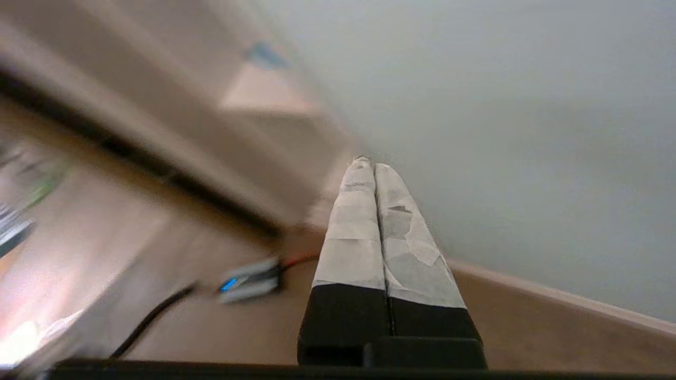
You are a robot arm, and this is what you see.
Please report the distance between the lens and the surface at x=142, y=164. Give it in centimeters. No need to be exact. 78 centimeters.
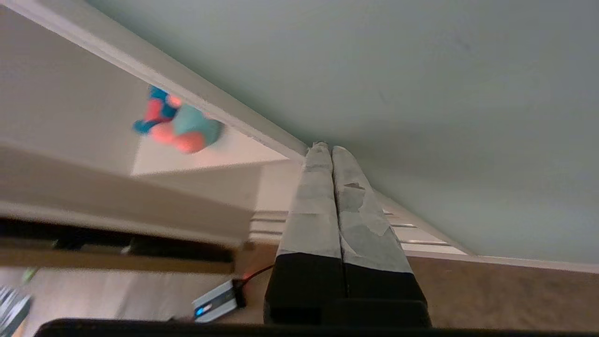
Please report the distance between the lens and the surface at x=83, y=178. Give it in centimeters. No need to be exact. 65 centimeters.
